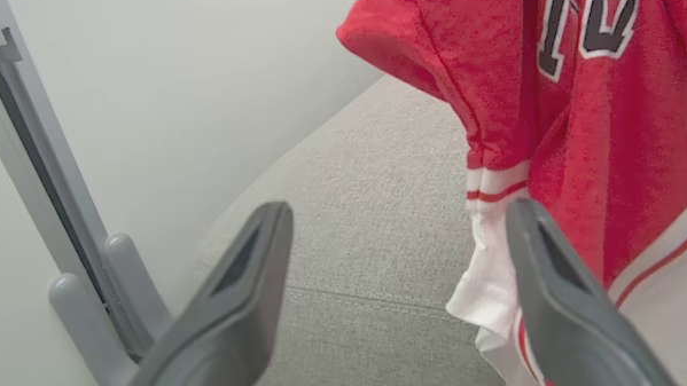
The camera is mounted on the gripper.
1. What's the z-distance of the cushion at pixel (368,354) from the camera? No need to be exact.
35 cm
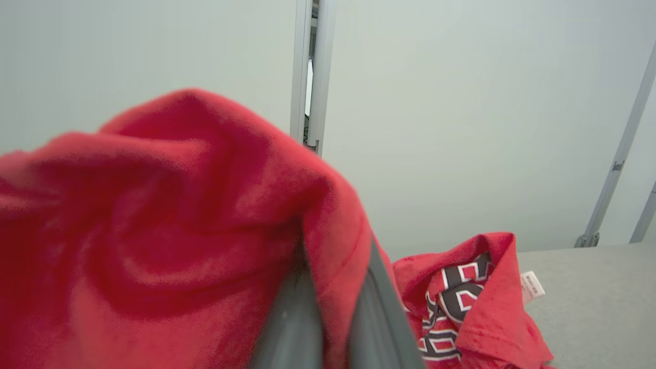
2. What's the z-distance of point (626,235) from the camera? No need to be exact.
101 cm
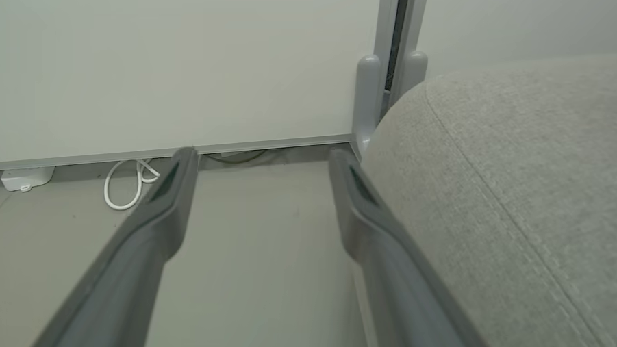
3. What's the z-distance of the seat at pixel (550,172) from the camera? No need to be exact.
19 cm
